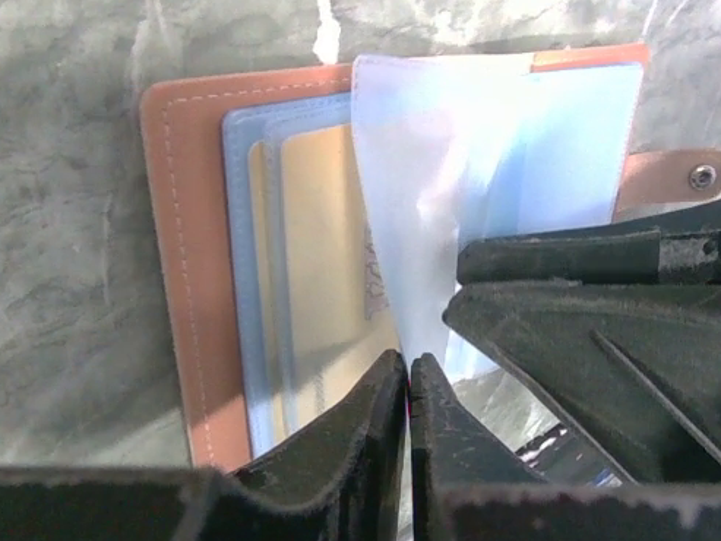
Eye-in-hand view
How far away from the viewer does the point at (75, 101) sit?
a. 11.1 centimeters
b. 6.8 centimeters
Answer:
a
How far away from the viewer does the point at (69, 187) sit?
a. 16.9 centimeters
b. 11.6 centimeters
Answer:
b
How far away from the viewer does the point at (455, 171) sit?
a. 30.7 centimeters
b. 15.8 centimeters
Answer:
b
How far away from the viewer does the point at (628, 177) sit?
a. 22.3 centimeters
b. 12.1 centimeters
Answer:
a
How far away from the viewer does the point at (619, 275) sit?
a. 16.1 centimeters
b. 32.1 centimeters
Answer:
a
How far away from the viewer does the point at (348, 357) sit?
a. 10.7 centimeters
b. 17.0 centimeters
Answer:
b
